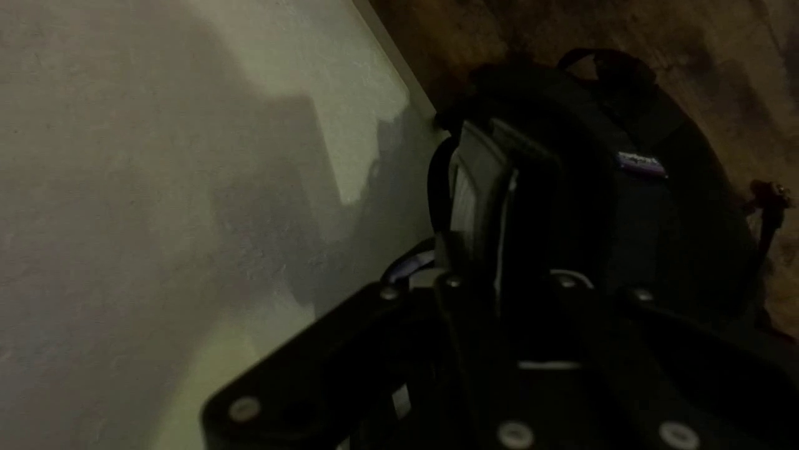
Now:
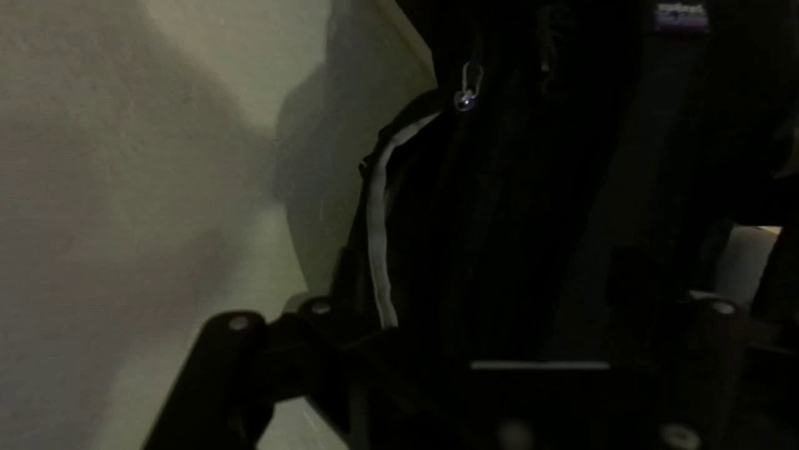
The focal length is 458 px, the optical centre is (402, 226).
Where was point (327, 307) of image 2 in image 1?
on the gripper
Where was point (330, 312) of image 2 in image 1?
on the gripper
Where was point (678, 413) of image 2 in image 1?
on the gripper
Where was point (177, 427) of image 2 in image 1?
on the gripper
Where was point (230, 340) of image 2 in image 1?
on the gripper
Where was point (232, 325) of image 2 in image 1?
on the gripper
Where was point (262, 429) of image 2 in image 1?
on the gripper
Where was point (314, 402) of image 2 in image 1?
on the gripper
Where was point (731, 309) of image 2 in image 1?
on the gripper
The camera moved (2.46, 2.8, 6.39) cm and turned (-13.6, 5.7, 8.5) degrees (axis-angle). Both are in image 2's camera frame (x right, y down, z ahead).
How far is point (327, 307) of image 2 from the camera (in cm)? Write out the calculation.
In image 1: it moves with the camera, so can't triangulate
Depth by eye ≈ 11.5 cm
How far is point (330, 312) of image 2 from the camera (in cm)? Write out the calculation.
In image 1: it moves with the camera, so can't triangulate
Depth by eye ≈ 11.3 cm
